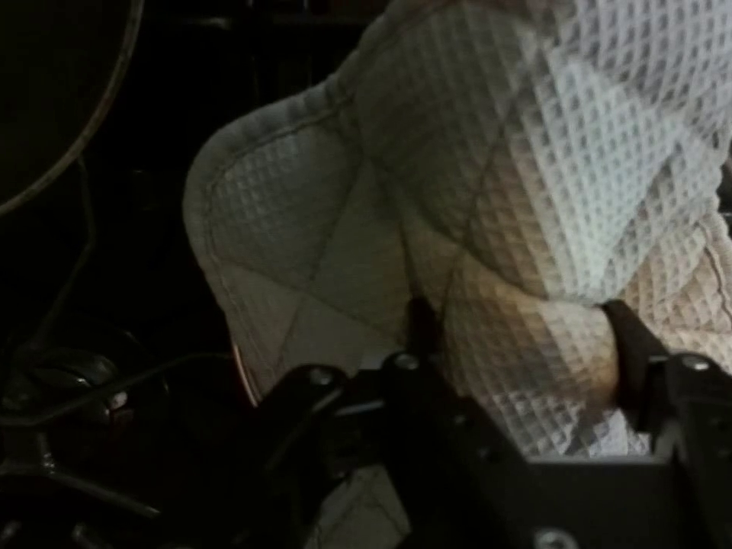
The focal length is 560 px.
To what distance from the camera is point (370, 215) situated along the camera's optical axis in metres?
0.151

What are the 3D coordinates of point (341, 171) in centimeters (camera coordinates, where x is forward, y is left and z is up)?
(15.4, 0.7, 2.8)

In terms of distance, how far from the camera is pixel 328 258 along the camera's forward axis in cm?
16.0

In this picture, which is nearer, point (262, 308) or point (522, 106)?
point (522, 106)

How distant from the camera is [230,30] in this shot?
0.223m

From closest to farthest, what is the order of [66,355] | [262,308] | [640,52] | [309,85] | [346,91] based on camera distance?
[640,52] → [346,91] → [262,308] → [309,85] → [66,355]

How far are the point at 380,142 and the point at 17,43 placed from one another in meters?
0.151

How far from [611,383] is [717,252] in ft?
0.181

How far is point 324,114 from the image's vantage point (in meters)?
0.150

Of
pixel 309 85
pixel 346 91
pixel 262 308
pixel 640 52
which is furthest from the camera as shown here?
pixel 309 85

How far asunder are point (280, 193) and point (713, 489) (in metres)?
0.122

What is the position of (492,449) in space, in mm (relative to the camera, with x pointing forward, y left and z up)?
(88, -20, -28)

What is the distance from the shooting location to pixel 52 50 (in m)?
0.208

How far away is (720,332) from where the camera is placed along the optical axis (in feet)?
0.515

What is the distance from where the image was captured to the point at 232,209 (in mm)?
163

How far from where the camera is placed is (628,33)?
4.46 inches

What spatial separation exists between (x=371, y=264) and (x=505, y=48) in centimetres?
6.5

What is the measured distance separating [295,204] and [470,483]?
9.9cm

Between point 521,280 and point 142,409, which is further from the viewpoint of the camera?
point 142,409

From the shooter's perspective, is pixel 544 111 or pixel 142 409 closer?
pixel 544 111

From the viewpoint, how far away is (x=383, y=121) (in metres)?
0.139

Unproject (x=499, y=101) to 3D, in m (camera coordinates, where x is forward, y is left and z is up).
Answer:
(0.119, -0.029, 0.037)
